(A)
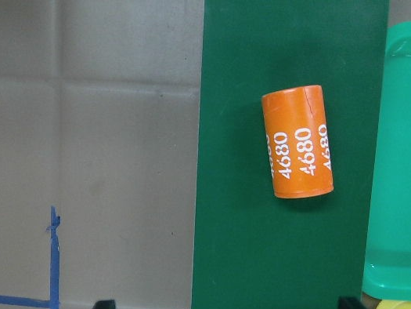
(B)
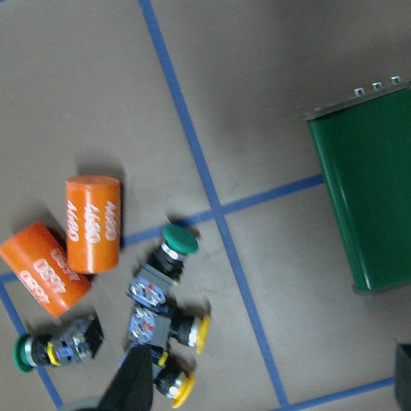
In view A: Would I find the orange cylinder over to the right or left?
right
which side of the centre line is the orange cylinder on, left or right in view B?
left
